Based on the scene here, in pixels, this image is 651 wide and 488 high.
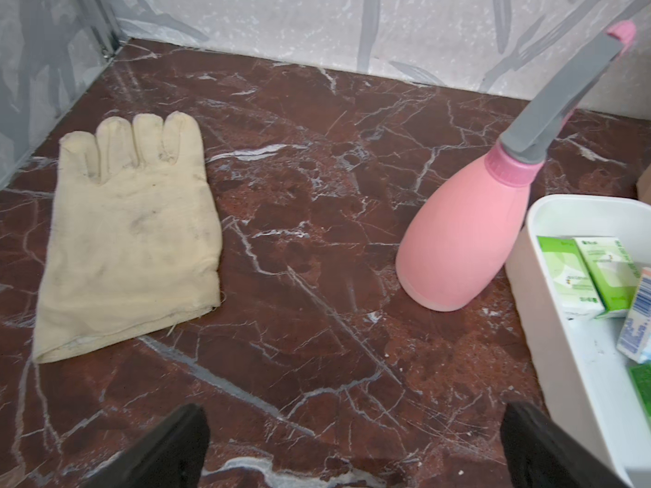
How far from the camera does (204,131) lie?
1.276ft

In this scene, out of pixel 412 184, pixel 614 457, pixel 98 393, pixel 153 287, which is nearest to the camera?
pixel 614 457

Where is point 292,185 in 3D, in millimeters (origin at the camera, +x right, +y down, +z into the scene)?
(-35, -61, 351)

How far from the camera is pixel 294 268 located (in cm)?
30.0

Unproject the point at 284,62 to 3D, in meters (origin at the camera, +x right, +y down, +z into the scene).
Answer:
(-0.059, -0.257, 0.475)

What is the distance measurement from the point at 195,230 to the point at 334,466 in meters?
0.220

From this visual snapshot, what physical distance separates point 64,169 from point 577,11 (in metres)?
0.657

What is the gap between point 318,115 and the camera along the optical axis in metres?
0.415

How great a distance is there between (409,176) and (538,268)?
6.92 inches

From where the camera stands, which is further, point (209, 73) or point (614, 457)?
point (209, 73)

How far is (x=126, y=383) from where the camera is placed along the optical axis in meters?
0.247

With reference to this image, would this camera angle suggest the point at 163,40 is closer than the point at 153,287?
No

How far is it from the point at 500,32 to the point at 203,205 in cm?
46.9

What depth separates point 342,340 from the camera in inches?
10.50

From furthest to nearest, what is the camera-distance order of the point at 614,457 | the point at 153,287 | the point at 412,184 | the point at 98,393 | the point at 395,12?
the point at 395,12, the point at 412,184, the point at 153,287, the point at 98,393, the point at 614,457

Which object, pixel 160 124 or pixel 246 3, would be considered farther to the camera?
pixel 246 3

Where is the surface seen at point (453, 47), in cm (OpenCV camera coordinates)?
(19.7, -28.2, 45.8)

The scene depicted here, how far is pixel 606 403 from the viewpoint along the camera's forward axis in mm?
243

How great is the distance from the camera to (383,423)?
0.236 metres

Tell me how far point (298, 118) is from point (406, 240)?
0.230 meters

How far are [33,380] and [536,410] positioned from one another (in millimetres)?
320

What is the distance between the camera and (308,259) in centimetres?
30.5

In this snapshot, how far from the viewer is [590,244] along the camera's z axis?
28.7 centimetres
